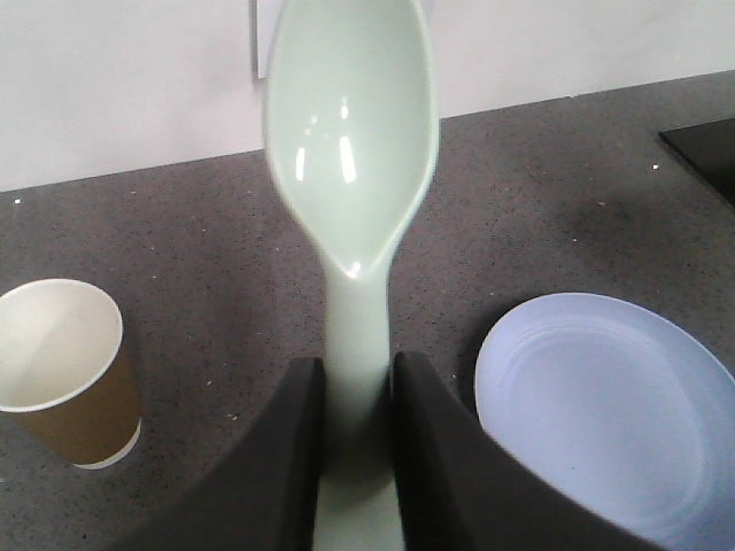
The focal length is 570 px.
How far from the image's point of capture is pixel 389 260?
0.117 m

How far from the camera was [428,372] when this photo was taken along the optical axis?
0.106 m

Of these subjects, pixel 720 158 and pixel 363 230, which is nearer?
pixel 363 230

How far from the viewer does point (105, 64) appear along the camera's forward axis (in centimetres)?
52.7

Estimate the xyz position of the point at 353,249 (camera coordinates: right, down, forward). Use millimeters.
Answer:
(0, 0, 116)

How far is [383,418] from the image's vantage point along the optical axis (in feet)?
0.357

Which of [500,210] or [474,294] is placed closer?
[474,294]

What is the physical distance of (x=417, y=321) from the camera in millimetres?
520

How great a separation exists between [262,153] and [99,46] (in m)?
0.203

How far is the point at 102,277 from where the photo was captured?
0.530m

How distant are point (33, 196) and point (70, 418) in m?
0.342

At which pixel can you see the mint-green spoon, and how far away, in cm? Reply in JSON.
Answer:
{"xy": [350, 139], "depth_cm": 12.3}

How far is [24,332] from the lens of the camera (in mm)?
359

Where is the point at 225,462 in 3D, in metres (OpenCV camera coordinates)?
(-0.018, 0.029, 0.078)

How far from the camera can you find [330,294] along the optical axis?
0.115 metres

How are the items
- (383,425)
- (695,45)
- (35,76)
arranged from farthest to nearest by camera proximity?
(695,45), (35,76), (383,425)

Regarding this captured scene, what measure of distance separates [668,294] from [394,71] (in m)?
0.538
